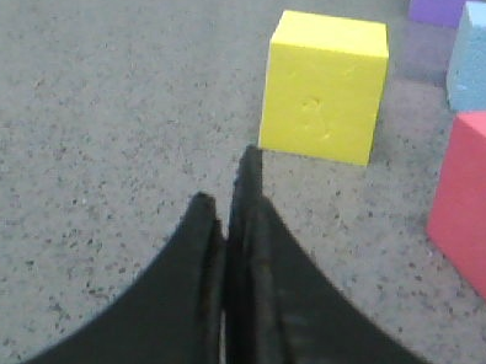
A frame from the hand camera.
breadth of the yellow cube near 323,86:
6.0 centimetres.
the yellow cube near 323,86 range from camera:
31.1 centimetres.
